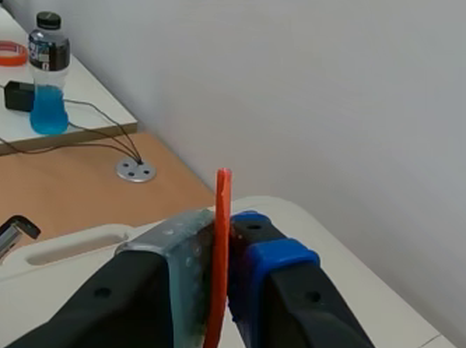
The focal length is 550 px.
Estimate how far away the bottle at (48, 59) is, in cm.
101.4
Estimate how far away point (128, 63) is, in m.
1.152
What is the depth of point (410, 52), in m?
0.657
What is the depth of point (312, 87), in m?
0.789
